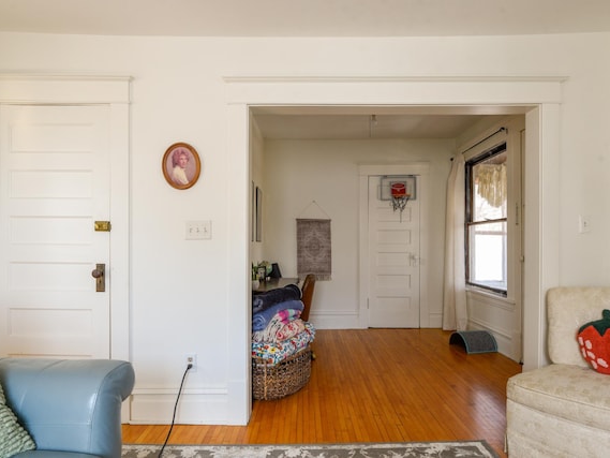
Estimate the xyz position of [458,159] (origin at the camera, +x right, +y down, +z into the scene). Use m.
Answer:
(1.92, -0.88, 4.24)

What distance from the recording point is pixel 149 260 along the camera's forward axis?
221 cm

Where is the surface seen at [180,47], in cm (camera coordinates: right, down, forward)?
(-82, -119, 221)

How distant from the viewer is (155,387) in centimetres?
219

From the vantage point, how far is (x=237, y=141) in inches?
86.8

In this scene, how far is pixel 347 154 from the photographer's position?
4.48 m

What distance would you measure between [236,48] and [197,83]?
13.4 inches

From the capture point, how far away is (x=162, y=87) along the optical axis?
87.1 inches

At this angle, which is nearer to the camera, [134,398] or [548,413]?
[548,413]

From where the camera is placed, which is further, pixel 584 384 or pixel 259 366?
pixel 259 366

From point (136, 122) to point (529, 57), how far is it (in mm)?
2593

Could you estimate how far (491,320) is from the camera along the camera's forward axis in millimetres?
3725

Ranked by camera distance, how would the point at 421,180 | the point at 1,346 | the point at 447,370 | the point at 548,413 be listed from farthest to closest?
the point at 421,180
the point at 447,370
the point at 1,346
the point at 548,413

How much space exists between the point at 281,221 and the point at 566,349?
3195mm

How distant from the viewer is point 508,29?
212cm

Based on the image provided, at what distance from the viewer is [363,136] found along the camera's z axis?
4.34m

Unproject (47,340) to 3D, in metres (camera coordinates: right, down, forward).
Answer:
(-1.68, 0.73, 2.17)

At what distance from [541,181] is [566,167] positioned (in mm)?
189

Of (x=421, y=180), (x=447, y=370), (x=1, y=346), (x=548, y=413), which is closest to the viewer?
(x=548, y=413)

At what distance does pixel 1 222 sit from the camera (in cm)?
216

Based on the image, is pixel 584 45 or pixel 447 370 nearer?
pixel 584 45

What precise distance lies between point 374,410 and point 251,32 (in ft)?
8.76

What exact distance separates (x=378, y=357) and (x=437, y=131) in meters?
2.77
